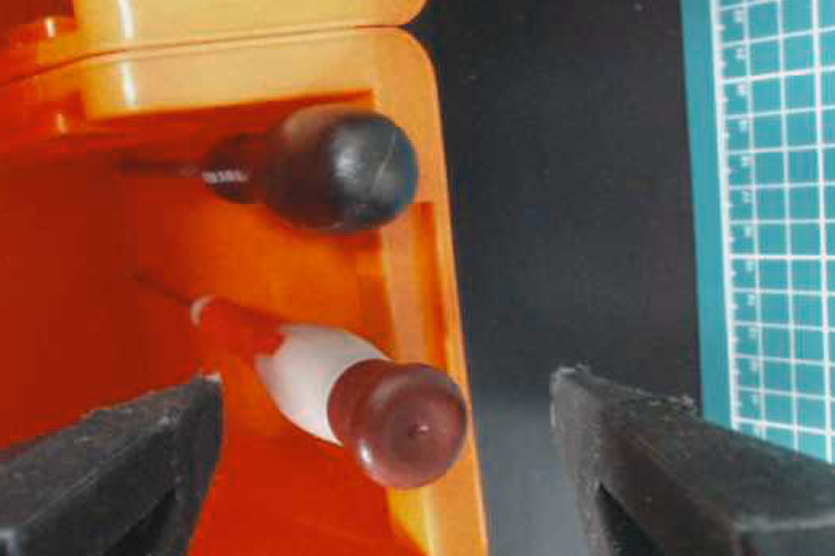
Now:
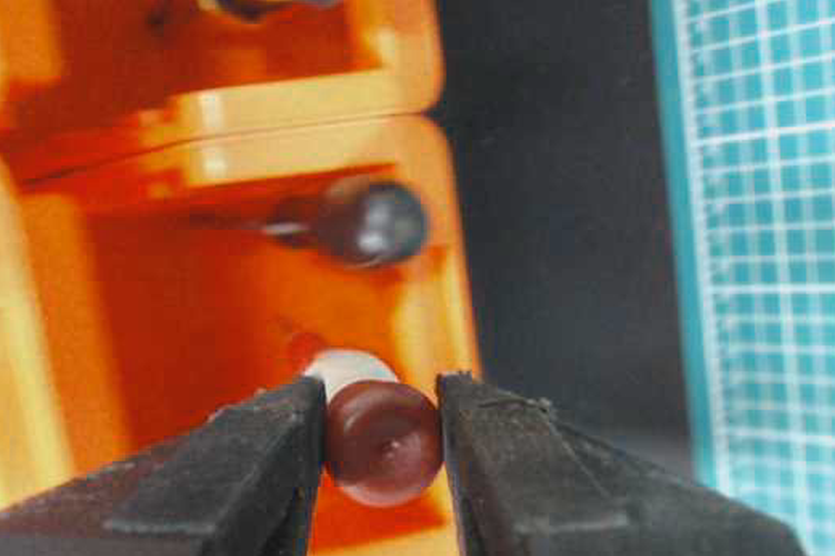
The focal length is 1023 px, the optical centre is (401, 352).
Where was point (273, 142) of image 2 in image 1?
[208, 59]
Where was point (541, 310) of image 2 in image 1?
[531, 276]
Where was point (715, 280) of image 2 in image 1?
[738, 247]
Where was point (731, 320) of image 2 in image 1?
[756, 294]
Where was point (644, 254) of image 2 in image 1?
[655, 214]
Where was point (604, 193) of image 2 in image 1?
[609, 142]
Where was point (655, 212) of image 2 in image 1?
[670, 165]
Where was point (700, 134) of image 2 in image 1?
[728, 71]
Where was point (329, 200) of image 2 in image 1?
[284, 138]
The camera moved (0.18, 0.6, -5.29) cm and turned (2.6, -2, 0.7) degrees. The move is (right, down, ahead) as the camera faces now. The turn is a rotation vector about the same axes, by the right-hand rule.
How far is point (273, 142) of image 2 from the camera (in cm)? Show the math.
In image 1: (208, 59)
Lens distortion: small
Without the rotation = (208, 59) rotated by (-2.6, 2, -0.7) degrees = (244, 112)
Parallax in y = 112 - 142 = -30 px
Pixels from centre = 112 - 352 = -240 px
Depth = (focal length * move down - pixels from centre * move ahead) / parallax = (1023 * 0.6 - (-240) * (-5.29)) / (-30) = (613.8 - 1269.6) / (-30) = -655.8 / (-30) = 21.9 cm
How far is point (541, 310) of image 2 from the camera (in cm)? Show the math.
In image 1: (531, 276)
Lens distortion: small
Without the rotation = (531, 276) rotated by (-2.6, 2, -0.7) degrees = (566, 320)
Parallax in x = 566 - 541 = 25 px
Pixels from centre = 566 - 401 = 165 px
Depth = (focal length * move right - pixels from centre * move ahead) / parallax = (1023 * 0.18 - 165 * (-5.29)) / 25 = (184.14 - (-872.85)) / 25 = 1056.99 / 25 = 42.3 cm
